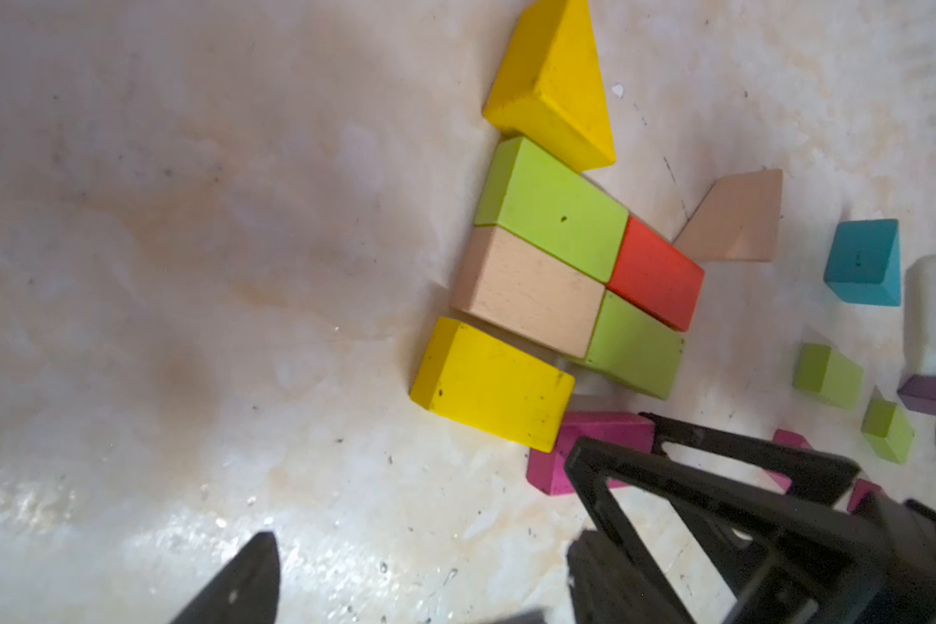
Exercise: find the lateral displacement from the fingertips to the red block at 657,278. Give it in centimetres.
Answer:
Right 10.1cm.
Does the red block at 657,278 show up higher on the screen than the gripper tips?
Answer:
Yes.
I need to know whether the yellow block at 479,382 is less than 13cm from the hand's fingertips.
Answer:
Yes.
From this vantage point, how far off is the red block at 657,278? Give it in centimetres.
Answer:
~18.7cm.
